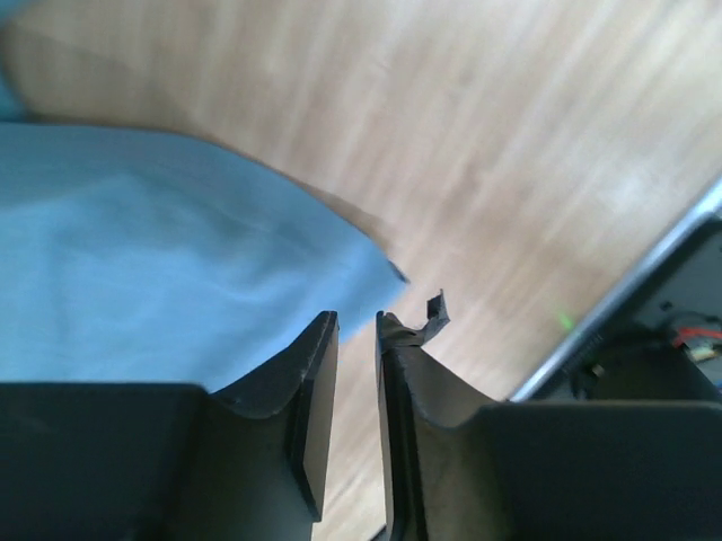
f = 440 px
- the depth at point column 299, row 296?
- 8.2 in
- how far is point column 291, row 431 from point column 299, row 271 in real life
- 5.7 in
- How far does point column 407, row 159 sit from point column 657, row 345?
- 7.3 in
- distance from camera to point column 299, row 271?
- 7.8 in
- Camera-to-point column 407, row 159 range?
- 6.8 in
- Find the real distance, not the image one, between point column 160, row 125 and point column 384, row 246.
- 3.9 in
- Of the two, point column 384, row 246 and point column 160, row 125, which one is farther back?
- point column 384, row 246
